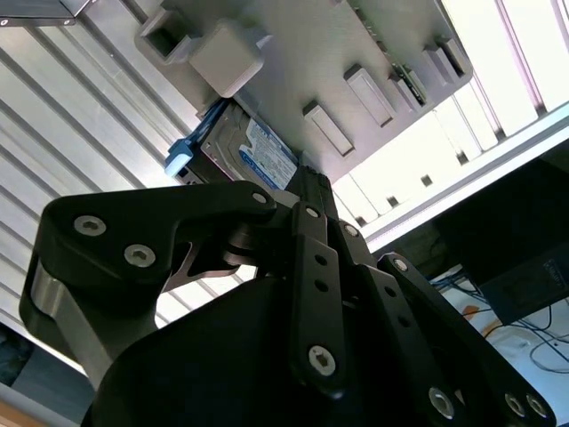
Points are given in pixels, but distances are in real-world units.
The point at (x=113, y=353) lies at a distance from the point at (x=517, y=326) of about 68.6 in.
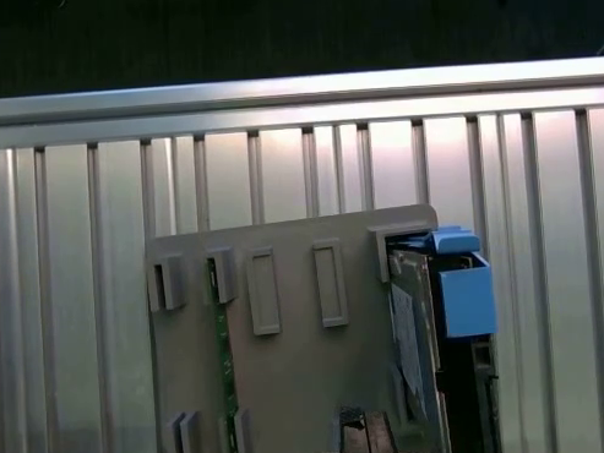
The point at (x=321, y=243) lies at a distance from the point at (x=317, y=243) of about 0.1 in.
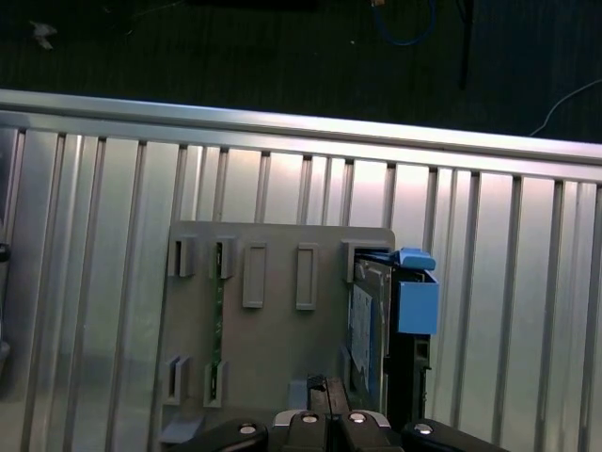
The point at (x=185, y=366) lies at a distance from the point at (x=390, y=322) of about 8.4 in.
